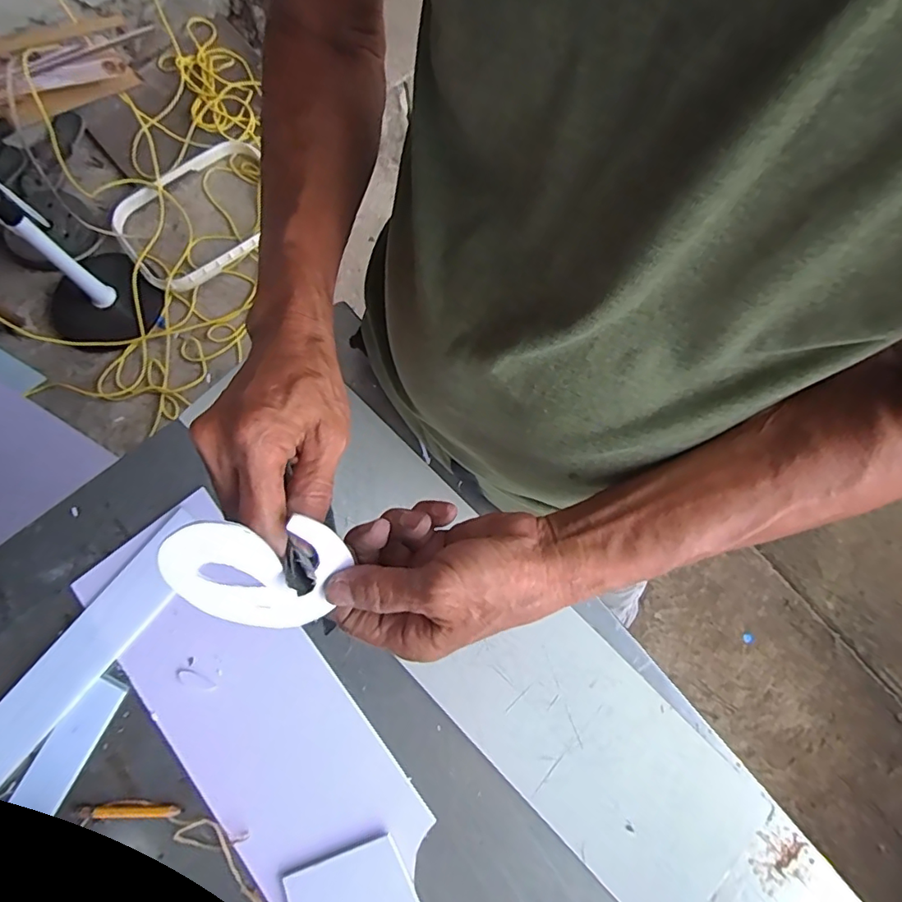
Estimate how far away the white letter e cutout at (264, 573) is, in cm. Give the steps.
Opposite edges: (160, 575), (353, 560)
Actual size across the line of sight ≈ 9.8 cm
Size in pixels = √((353 - 160)² + (575 - 560)²) = 194 px
Focal length ≈ 530 px
Depth = focal length · actual size / size in pixels = 530 · 9.8 / 194 = 26.8 cm
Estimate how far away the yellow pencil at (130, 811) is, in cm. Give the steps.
Opposite edges: (79, 811), (181, 809)
Actual size across the line of sight ≈ 8.3 cm
Size in pixels = √((181 - 79)² + (811 - 809)²) = 102 px
Depth = focal length · actual size / size in pixels = 530 · 8.3 / 102 = 43.1 cm
